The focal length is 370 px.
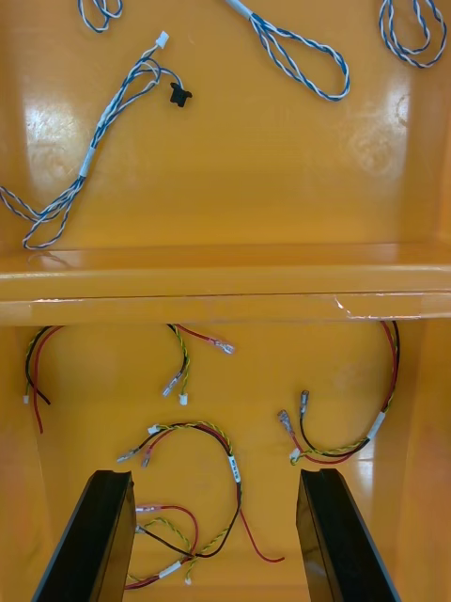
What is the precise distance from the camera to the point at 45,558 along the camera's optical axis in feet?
1.02

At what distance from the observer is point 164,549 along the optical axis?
322 mm

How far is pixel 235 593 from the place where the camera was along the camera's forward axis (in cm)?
33.0

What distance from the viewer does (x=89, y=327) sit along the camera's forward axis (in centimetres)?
27.2

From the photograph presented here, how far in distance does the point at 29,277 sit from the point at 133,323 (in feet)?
0.20

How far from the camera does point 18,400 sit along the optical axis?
27.7 cm

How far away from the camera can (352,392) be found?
28.5cm

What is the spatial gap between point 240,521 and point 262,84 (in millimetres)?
335

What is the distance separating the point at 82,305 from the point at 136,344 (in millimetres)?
80

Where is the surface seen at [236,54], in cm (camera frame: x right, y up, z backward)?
(1.2, 15.2, -22.7)

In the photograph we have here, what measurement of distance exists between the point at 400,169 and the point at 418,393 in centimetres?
16.7

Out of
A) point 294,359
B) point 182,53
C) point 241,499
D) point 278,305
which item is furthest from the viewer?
point 241,499

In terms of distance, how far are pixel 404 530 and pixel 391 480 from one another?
1.82 inches

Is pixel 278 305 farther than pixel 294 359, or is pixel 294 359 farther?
pixel 294 359

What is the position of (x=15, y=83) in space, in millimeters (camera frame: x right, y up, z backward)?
(-127, 137, -231)

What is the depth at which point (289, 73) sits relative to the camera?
22.9 cm

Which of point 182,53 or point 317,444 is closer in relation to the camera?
point 182,53

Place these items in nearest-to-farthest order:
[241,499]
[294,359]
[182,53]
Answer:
[182,53] < [294,359] < [241,499]

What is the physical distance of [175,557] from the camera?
1.062 ft

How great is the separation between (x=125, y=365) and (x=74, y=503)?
0.450 feet

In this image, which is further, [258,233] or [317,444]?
[317,444]

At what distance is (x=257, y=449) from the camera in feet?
0.97

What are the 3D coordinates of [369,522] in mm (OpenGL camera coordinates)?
(132, -192, -318)
